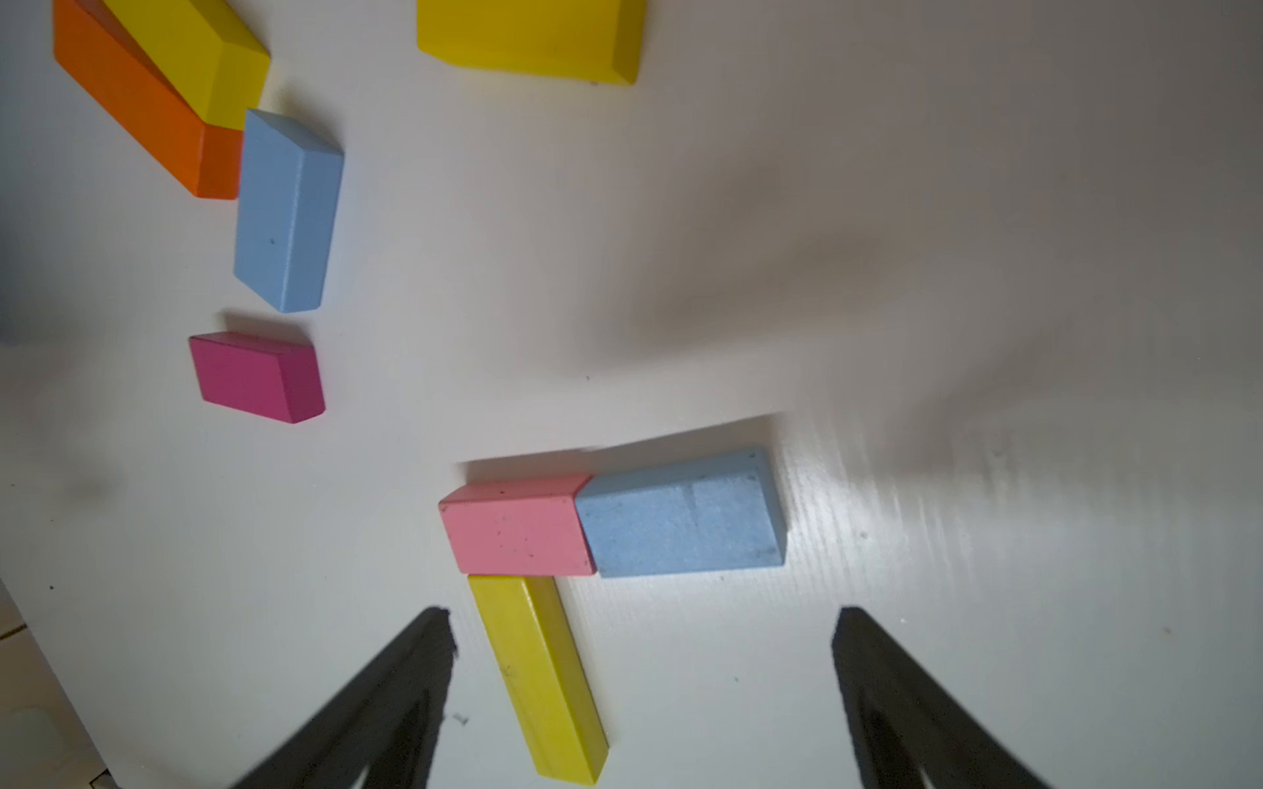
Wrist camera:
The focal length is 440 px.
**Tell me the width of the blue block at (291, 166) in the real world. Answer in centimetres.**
3.6

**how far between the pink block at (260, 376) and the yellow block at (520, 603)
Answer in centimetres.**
13.7

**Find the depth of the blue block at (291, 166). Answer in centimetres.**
14.9

